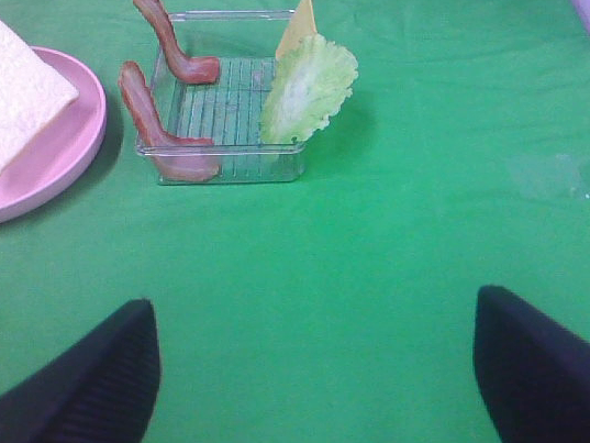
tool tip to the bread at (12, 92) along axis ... 37.0 cm
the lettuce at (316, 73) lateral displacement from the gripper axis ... right: 1.4 cm
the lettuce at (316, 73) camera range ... 45.1 cm
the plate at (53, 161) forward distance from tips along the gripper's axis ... 34.1 cm
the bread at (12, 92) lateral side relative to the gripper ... left
